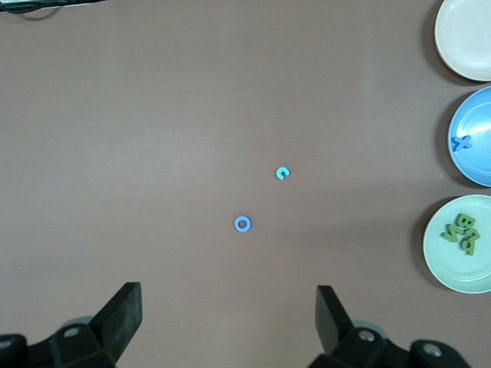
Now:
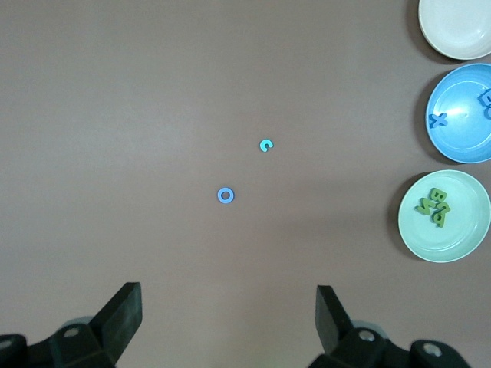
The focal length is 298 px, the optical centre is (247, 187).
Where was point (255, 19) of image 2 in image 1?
[269, 50]
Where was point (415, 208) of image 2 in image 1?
[441, 235]
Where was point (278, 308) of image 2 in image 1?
[299, 340]
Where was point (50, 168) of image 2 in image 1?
[72, 199]
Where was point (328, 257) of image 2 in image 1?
[350, 287]
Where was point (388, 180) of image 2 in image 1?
[410, 206]
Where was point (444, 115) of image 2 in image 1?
[468, 137]
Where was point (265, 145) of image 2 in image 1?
[282, 173]
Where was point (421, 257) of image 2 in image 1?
[449, 287]
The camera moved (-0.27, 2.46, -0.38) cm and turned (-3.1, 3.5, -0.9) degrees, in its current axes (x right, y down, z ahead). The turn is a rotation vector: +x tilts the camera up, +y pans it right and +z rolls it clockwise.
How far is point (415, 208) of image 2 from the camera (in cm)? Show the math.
Match in image 1: (441, 235)
Lens distortion: small
Corrected for the turn = (441, 235) rotated by (3.1, -3.5, 0.9) degrees = (414, 220)
Disparity in y = 220 - 208 = 12 px
Pixels from centre = 220 - 187 = 33 px
Depth = (focal length * move down - pixels from centre * move ahead) / disparity = (298 * 2.46 - 33 * (-0.38)) / 12 = (733.08 - (-12.54)) / 12 = 745.62 / 12 = 62.1 cm
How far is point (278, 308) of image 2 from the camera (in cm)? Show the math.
Match in image 1: (299, 340)
Lens distortion: small
Corrected for the turn = (299, 340) rotated by (3.1, -3.5, 0.9) degrees = (277, 320)
Disparity in y = 320 - 308 = 12 px
Pixels from centre = 320 - 187 = 133 px
Depth = (focal length * move down - pixels from centre * move ahead) / disparity = (298 * 2.46 - 133 * (-0.38)) / 12 = (733.08 - (-50.54)) / 12 = 783.62 / 12 = 65.3 cm
